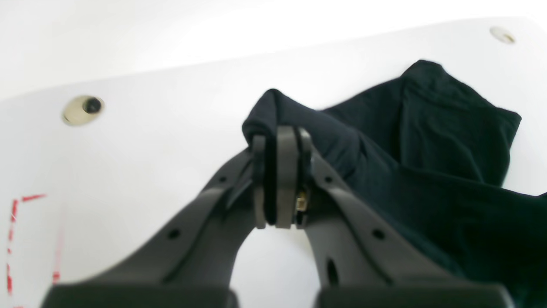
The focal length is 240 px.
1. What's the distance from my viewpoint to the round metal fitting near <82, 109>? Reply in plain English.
It's roughly 17.2 inches from the lens.
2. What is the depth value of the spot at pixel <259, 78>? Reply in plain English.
It's about 17.9 inches away.
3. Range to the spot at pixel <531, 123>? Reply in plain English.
The spot at pixel <531, 123> sits about 14.8 inches away.
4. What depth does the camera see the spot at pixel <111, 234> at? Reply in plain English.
It's roughly 12.3 inches from the lens.
